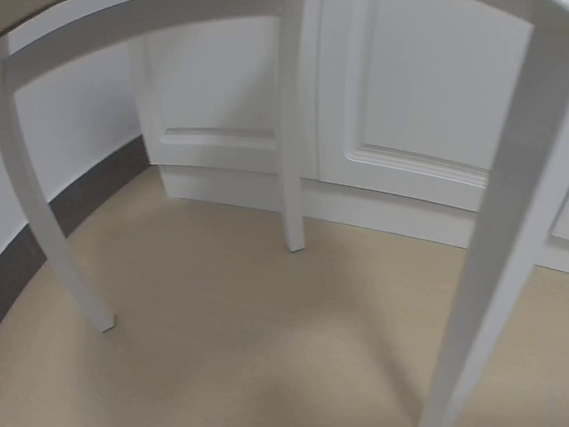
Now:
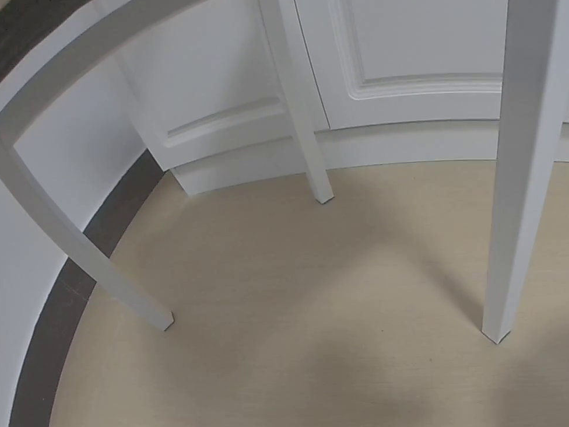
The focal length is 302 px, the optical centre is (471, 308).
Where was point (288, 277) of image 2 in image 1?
[235, 321]
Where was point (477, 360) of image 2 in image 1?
out of view
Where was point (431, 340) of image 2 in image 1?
out of view
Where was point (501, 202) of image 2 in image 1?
[452, 332]
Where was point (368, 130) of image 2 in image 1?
[355, 192]
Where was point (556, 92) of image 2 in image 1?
[528, 248]
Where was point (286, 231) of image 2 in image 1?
[247, 270]
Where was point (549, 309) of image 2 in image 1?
[489, 418]
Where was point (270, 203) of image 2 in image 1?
[241, 234]
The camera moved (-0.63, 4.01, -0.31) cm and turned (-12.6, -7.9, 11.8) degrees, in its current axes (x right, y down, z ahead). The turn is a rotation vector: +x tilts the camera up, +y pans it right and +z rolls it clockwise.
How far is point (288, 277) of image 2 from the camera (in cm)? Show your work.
In image 1: (235, 321)
Lens distortion: too large to triangulate
Depth ≈ 38.5 cm
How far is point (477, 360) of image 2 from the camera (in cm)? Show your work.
In image 1: out of view, so can't triangulate
Depth ≈ 33.0 cm
